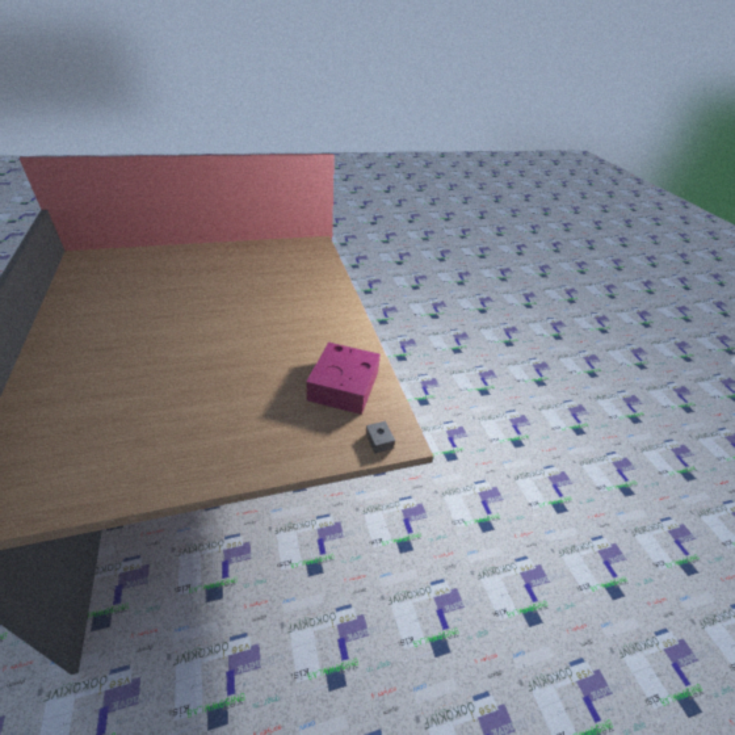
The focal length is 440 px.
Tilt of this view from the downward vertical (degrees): 48 degrees
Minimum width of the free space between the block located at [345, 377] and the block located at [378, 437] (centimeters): 6 cm
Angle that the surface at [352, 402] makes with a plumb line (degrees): 0 degrees
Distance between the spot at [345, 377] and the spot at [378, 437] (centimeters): 19 cm
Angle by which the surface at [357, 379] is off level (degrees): 0 degrees
